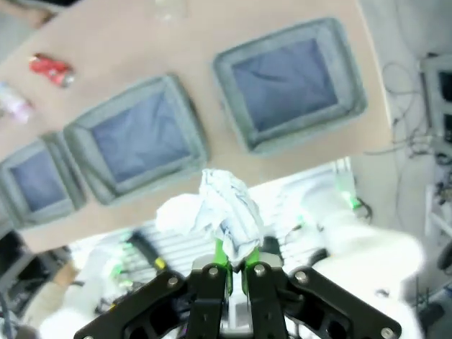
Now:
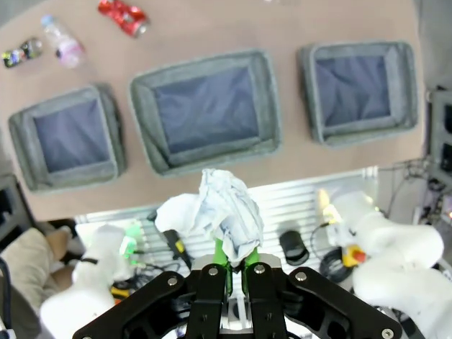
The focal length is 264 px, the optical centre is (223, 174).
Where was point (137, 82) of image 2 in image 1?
[74, 126]
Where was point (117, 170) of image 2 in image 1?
[73, 205]
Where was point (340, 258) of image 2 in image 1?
[323, 258]
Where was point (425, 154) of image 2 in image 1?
[427, 128]
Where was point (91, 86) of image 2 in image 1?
[38, 138]
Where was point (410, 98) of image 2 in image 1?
[354, 79]
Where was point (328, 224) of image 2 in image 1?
[300, 227]
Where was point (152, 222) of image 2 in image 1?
[130, 243]
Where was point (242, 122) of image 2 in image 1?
[173, 144]
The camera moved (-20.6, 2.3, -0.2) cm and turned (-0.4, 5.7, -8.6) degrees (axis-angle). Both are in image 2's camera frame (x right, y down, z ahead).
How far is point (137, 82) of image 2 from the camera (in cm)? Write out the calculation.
Same point in image 1: (74, 126)
Lens distortion: too large to triangulate
Depth ≈ 50.3 cm
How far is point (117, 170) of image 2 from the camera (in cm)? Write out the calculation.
Same point in image 1: (73, 205)
Lens distortion: too large to triangulate
Depth ≈ 54.5 cm
